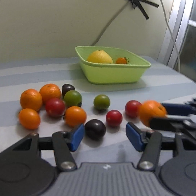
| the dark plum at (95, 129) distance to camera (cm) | 16.6 |
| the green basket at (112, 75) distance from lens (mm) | 287 |
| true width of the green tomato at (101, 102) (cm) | 2.7 |
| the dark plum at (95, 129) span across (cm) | 2.9 |
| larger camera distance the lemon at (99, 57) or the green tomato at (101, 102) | lemon |
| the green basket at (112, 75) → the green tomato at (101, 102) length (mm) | 92 |
